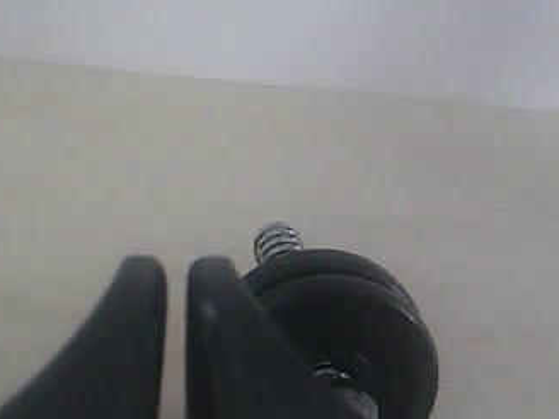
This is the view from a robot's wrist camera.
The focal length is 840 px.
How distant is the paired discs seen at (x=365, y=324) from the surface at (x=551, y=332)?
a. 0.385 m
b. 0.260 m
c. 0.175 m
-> c.
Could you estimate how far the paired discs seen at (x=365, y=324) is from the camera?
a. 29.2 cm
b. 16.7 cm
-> a.
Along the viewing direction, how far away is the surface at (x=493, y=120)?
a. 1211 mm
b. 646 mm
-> b.
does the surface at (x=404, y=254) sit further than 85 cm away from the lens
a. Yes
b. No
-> b.
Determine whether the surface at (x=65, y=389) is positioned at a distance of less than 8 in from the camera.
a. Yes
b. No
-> a.
